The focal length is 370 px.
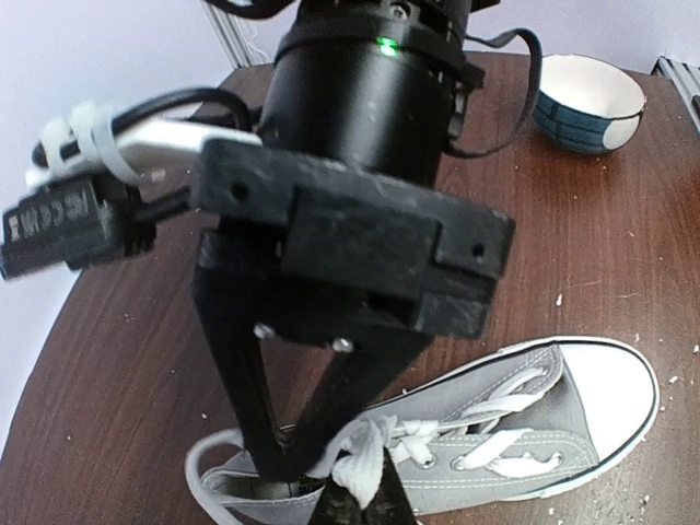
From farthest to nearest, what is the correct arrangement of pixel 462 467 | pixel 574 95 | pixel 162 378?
1. pixel 574 95
2. pixel 162 378
3. pixel 462 467

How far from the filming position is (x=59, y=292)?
37.4cm

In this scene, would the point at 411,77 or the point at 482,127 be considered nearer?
the point at 411,77

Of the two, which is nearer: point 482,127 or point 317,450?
point 317,450

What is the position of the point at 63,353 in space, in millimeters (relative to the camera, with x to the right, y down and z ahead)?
(-339, 92, 322)

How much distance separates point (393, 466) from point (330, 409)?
31 mm

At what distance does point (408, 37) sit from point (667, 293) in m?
0.27

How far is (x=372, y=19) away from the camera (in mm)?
78

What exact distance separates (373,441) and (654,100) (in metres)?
0.49

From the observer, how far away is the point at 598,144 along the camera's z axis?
0.26 meters

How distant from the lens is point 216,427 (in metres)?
0.24

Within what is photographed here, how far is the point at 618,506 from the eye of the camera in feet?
0.50

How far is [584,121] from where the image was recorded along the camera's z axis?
0.24m

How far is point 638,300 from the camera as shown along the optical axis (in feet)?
0.70

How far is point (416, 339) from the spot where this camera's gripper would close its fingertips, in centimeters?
3.8

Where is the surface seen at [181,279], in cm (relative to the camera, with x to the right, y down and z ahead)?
(-17.3, 0.5, 32.8)

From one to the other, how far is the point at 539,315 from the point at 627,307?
0.229 feet

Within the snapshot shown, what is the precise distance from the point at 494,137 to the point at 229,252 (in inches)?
12.69

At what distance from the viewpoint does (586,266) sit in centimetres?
23.9

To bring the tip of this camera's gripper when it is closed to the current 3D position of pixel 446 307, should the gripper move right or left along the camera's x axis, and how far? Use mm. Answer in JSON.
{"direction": "right", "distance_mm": 17}

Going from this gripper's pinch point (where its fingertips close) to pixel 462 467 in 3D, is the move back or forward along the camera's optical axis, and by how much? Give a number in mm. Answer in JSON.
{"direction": "forward", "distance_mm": 52}

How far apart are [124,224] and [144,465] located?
249 millimetres

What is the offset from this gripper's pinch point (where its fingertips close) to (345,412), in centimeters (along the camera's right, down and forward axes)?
(-0.5, -1.1, 1.3)

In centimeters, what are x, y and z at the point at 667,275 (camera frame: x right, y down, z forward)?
(23.8, 0.1, 21.6)

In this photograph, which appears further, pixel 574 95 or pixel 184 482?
pixel 574 95

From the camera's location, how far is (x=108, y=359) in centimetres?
30.0

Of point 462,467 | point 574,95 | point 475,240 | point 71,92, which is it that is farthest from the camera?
point 71,92
